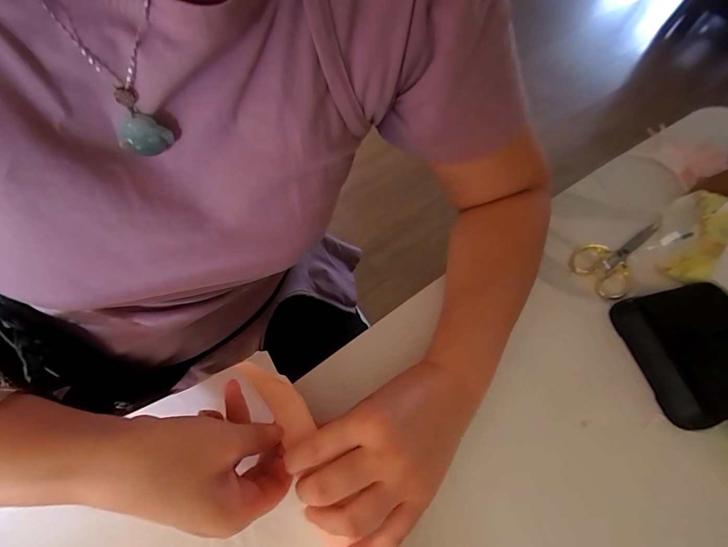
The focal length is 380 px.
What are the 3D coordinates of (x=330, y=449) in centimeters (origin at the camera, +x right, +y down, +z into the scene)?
(-2.1, 10.9, 23.4)

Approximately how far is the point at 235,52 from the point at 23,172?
0.390 ft

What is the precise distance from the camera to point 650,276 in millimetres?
417

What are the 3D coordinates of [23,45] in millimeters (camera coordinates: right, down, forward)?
(-147, -98, 162)

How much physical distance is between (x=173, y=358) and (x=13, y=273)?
19.0 centimetres

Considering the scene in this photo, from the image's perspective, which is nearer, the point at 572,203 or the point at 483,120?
the point at 483,120

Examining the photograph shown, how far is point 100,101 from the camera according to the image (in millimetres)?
191

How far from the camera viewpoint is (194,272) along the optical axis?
0.855 ft

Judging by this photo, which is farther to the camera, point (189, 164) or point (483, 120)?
point (483, 120)

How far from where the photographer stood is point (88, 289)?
0.230 meters

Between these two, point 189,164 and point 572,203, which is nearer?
point 189,164

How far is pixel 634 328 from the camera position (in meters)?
0.355

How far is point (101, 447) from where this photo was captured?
19.9 centimetres

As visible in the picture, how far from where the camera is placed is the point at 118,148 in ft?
0.680

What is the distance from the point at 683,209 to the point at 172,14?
52.3 cm

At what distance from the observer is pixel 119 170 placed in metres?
0.211

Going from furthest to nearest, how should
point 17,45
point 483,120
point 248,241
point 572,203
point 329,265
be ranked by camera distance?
point 329,265 → point 572,203 → point 483,120 → point 248,241 → point 17,45

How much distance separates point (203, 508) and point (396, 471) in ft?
0.362

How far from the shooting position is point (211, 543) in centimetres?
26.7

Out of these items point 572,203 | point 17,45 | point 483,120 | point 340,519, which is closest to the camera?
point 17,45

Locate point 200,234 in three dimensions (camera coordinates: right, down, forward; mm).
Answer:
(-108, -26, 249)

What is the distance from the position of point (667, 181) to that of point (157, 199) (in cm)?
57.3

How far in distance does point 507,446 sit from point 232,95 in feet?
1.257
